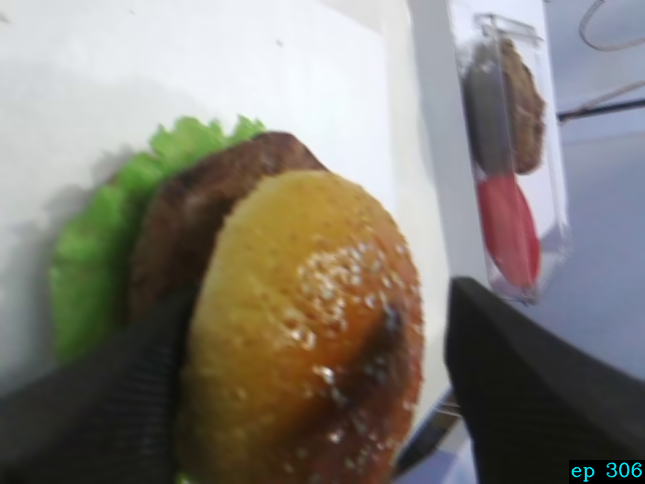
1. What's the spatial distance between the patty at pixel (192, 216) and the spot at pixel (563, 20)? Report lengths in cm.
144.1 cm.
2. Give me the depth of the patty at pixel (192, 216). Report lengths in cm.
12.6 cm.
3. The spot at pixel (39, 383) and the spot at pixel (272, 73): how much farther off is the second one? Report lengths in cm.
14.0 cm.
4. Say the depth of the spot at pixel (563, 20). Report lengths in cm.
129.9 cm.
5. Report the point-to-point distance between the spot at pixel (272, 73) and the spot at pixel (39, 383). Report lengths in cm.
16.6 cm.
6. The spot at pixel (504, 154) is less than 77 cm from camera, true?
Yes.
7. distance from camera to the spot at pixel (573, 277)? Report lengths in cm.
158.1 cm.
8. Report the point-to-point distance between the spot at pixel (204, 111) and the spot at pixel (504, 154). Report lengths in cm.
21.7 cm.
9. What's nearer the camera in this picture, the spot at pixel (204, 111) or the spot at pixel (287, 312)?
The spot at pixel (287, 312).
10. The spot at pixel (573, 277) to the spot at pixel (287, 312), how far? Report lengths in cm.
169.7 cm.
